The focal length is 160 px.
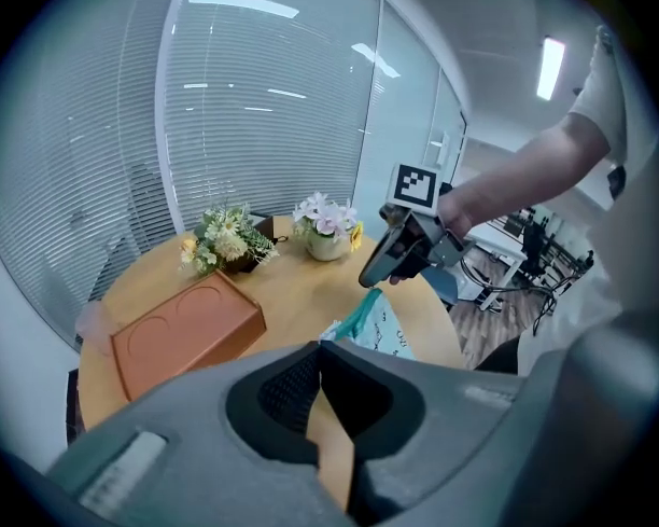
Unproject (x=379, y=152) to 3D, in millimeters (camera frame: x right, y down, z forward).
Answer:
(399, -871, 1111)

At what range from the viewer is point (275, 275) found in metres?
0.435

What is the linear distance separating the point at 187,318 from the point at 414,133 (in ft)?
6.581

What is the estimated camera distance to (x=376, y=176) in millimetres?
1239

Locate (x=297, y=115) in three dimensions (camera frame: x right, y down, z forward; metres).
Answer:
(-0.148, -0.720, 0.621)

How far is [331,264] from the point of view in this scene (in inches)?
20.38

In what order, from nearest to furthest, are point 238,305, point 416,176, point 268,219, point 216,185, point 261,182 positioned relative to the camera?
point 416,176, point 238,305, point 268,219, point 216,185, point 261,182

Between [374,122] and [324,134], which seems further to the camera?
[374,122]

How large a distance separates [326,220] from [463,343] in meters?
1.579

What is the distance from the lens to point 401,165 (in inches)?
7.23

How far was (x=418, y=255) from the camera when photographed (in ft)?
0.767

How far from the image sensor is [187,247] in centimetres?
25.4

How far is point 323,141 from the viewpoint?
791 millimetres

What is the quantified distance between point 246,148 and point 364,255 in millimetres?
687

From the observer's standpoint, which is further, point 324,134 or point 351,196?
point 351,196

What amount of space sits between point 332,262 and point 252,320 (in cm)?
32.4

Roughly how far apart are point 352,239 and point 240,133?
655 millimetres

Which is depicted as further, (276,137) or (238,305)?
(276,137)

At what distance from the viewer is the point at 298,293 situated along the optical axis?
39.4 centimetres

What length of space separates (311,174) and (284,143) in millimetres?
235

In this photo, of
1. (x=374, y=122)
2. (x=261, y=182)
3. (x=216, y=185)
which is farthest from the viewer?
(x=374, y=122)

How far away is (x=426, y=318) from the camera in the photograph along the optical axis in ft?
1.267

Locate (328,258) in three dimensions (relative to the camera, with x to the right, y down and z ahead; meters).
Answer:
(-0.002, -0.017, 0.517)
